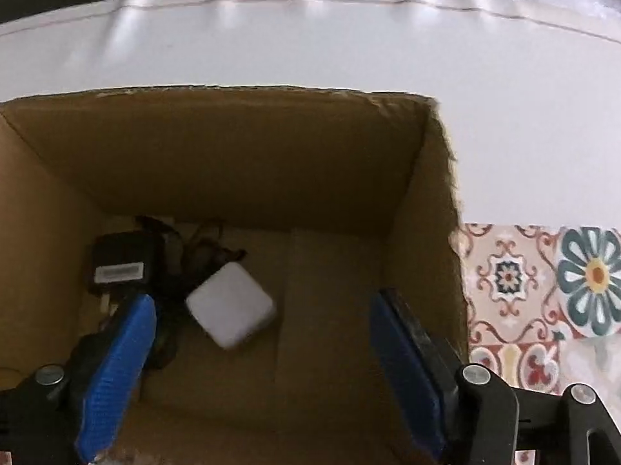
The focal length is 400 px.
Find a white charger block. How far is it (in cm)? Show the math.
Location: (229, 303)
Edges: (207, 278), (253, 332)
Size in pixels = sqrt((253 - 207)**2 + (332 - 278)**2) = 71 px
Actual size ~ 4.4 cm
Depth = focal length * actual size / size in pixels = 400 * 4.4 / 71 = 24.8 cm
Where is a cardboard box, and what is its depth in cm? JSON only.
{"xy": [333, 189], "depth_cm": 21.6}
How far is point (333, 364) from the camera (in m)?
0.235
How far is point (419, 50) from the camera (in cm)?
35.4
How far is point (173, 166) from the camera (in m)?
0.217
